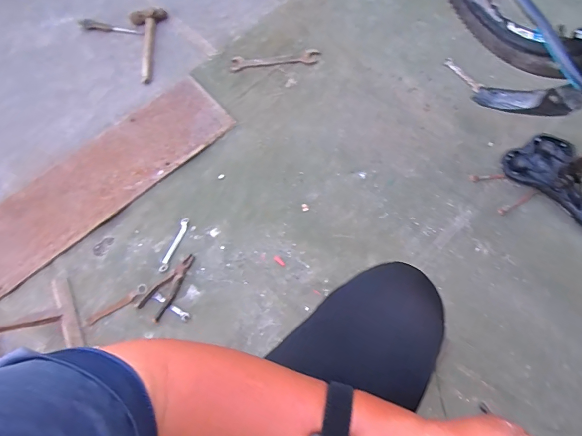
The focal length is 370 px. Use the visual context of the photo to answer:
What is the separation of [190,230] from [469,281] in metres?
0.68

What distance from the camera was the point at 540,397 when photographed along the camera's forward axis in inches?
25.90

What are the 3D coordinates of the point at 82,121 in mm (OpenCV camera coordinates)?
(-619, -290, 1183)

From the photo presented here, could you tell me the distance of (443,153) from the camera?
0.89 m

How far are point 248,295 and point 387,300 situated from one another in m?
0.56

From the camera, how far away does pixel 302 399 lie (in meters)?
0.28

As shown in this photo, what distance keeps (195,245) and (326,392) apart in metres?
0.71

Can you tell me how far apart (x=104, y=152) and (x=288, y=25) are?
0.66m

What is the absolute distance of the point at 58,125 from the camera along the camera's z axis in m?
1.21

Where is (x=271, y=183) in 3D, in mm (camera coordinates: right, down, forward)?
(-47, -89, 962)

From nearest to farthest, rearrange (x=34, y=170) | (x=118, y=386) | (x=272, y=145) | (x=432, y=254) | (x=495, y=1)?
1. (x=118, y=386)
2. (x=495, y=1)
3. (x=432, y=254)
4. (x=272, y=145)
5. (x=34, y=170)

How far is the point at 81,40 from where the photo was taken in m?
1.27

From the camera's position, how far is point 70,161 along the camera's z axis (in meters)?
1.11

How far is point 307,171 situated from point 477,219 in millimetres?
430

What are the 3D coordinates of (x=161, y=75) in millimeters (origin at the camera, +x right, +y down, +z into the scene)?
(-389, -434, 1170)

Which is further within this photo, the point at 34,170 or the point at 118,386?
the point at 34,170

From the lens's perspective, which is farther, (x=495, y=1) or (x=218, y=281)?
(x=218, y=281)

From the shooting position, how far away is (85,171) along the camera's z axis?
109.5cm

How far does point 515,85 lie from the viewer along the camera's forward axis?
92.2 centimetres

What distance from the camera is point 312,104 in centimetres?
102.0

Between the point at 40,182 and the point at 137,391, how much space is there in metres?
1.06

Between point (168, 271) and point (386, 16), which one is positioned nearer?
point (168, 271)

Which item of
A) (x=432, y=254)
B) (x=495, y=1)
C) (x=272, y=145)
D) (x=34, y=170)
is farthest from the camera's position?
(x=34, y=170)
